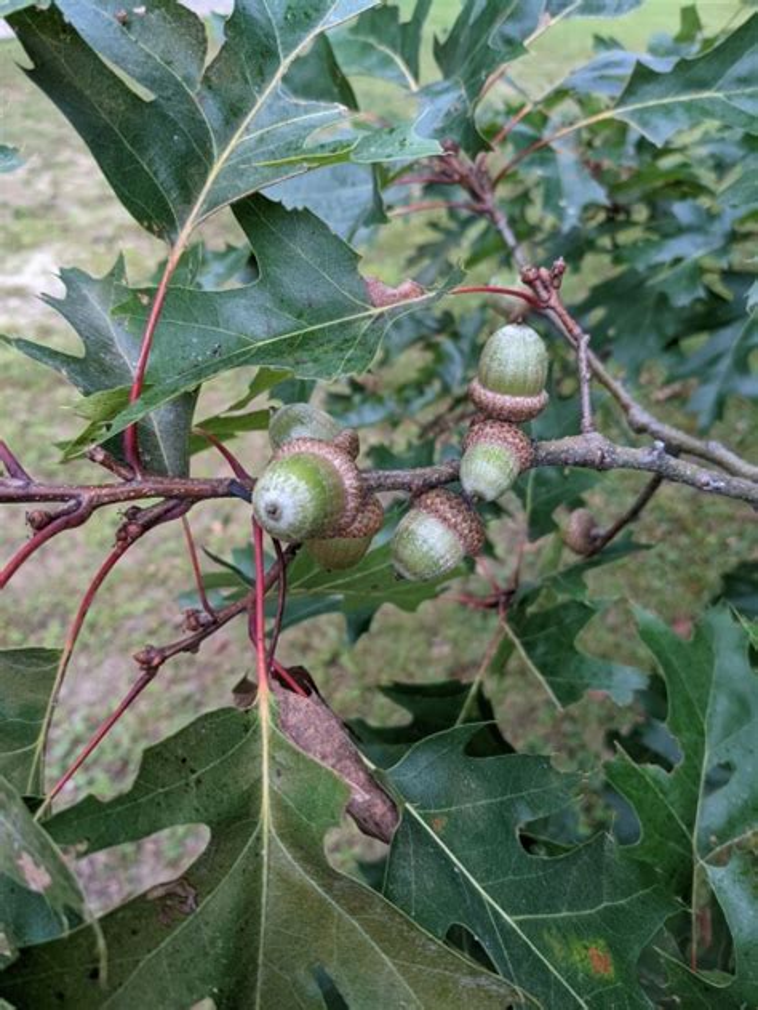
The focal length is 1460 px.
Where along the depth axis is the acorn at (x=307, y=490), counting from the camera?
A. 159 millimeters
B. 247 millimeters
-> B. 247 millimeters
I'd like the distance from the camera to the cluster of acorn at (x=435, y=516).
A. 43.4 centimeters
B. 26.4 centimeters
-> B. 26.4 centimeters
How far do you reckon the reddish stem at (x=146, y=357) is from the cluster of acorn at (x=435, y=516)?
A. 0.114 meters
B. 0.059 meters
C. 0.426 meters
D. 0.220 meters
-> B. 0.059 meters
